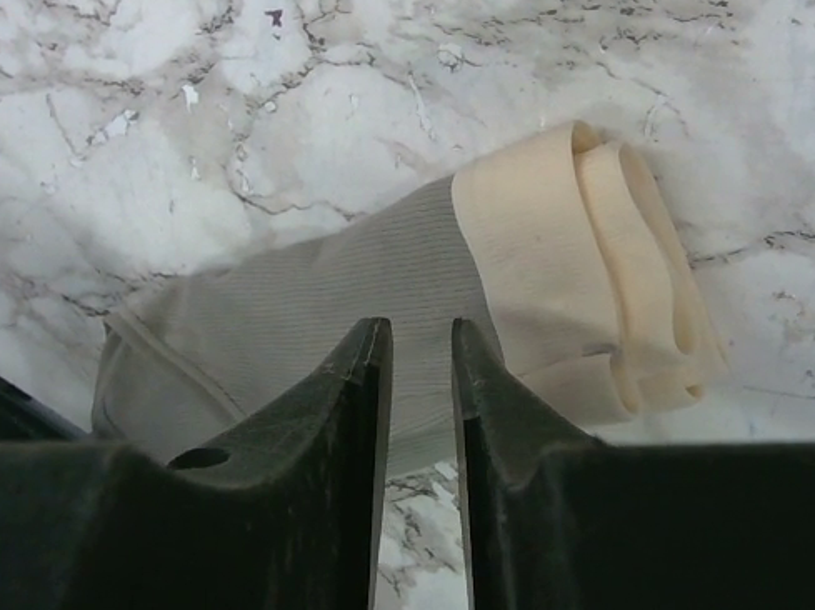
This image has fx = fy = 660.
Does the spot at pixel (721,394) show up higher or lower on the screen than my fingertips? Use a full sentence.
In the picture, the spot at pixel (721,394) appears lower than the fingertips.

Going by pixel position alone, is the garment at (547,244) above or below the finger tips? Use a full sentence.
The garment at (547,244) appears above the finger tips in the 2D image.

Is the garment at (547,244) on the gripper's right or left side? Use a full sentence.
Relative to the gripper, the garment at (547,244) is on the right.

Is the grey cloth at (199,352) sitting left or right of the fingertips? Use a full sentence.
Measured against the claw, the grey cloth at (199,352) lies left.

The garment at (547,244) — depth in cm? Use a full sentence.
The distance between the lens and the garment at (547,244) is 15.4 centimetres.

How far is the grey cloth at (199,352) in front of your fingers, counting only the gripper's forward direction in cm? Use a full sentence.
For the fingertips to be even with the grey cloth at (199,352), the arm must advance 4.4 centimetres.

